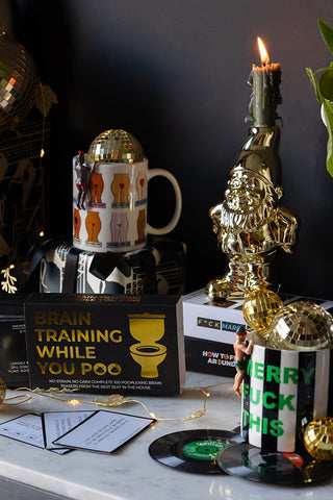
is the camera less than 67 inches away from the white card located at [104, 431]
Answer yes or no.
yes
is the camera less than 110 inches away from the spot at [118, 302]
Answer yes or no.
yes
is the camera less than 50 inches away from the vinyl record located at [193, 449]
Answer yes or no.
yes
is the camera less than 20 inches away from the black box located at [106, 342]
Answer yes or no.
no
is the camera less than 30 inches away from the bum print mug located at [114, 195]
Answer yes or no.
no
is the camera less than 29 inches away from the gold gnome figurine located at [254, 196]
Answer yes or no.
no
